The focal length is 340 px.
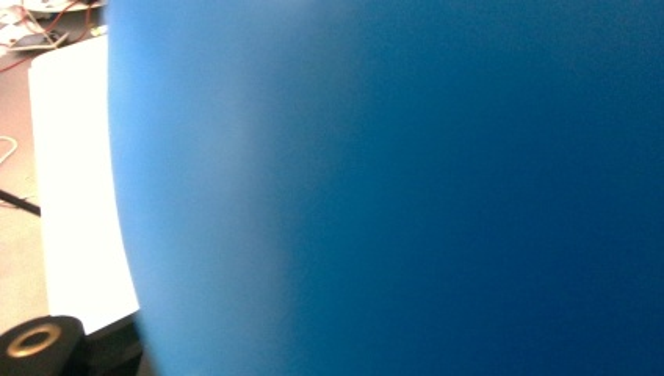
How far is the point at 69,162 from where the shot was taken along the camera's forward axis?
341 mm

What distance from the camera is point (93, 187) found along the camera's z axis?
1.041ft

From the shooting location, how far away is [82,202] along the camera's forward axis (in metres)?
0.306

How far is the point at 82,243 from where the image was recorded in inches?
10.92

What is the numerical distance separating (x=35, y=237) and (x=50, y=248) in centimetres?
109.3

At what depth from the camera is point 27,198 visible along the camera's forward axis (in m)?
1.193

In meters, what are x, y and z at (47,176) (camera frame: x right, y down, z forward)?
(-0.277, -0.011, 0.330)

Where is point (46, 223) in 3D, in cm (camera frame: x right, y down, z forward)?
(-24.7, 3.1, 29.3)

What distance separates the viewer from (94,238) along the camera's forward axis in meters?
0.280

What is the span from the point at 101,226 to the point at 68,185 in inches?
2.82

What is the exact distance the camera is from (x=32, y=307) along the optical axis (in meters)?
0.941

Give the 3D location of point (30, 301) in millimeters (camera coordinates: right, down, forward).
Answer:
(-847, 321, 952)

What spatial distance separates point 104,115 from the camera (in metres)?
0.391

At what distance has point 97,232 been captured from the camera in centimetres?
28.3
